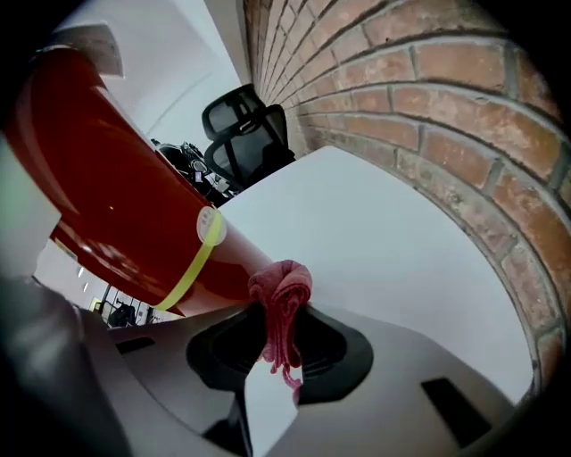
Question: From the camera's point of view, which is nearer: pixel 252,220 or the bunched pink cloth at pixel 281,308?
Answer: The bunched pink cloth at pixel 281,308 sits closer.

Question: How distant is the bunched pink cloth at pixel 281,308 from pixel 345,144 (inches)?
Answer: 19.4 inches

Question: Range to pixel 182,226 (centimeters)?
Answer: 8.8 centimeters from the camera.

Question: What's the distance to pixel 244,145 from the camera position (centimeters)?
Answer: The camera is 60.8 centimeters from pixel 244,145.

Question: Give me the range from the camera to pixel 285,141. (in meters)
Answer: About 0.737 meters.

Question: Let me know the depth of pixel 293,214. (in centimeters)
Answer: It's about 31.2 centimeters away.

